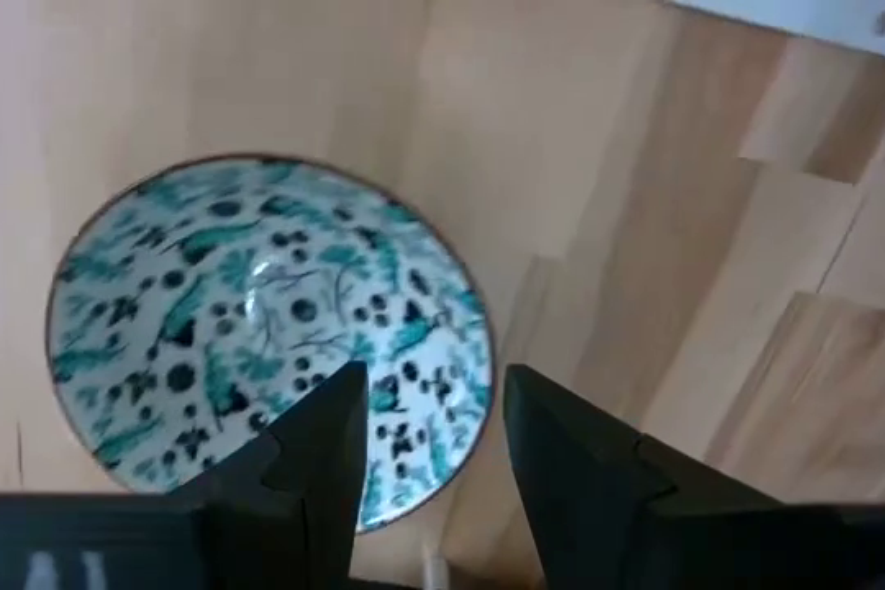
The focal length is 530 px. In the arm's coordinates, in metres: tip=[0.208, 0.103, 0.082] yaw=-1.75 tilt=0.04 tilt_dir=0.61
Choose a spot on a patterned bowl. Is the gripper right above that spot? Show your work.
Patterned bowl: at (253, 272)
Going straight down, the gripper lands at: (434, 279)
Offset right in the image ≈ -0.060 m
Offset up in the image ≈ 0.006 m
Image right, in the arm's axes = (cos(yaw), sin(yaw)) = (cos(-1.75), sin(-1.75)) = (-0.178, -0.984)
Image up, in the arm's axes = (-sin(yaw), cos(yaw)) = (0.984, -0.178)
Move = offset right · image right + offset up · image up = -0.060 · (-0.178, -0.984) + 0.006 · (0.984, -0.178) = (0.017, 0.058) m
Target = tip + move = (0.208, 0.103) + (0.017, 0.058) = (0.225, 0.161) m
Distance to move = √(0.017² + 0.058²) = 0.060 m
Lined up (within 0.02 m)? 0.060 ≥ 0.02, so no
